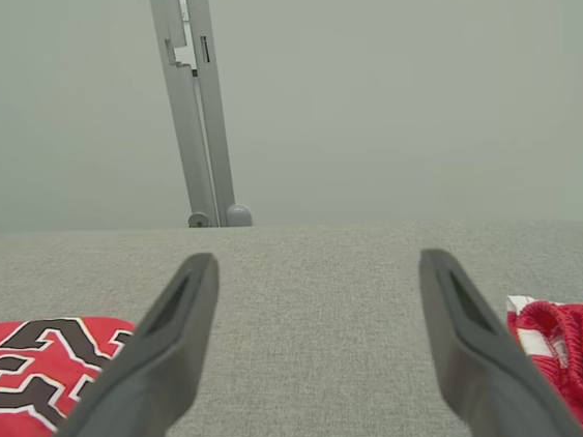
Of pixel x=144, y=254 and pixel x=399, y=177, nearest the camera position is pixel x=144, y=254.
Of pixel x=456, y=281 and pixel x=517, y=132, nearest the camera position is pixel x=456, y=281.
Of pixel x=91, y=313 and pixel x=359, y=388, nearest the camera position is pixel x=359, y=388.
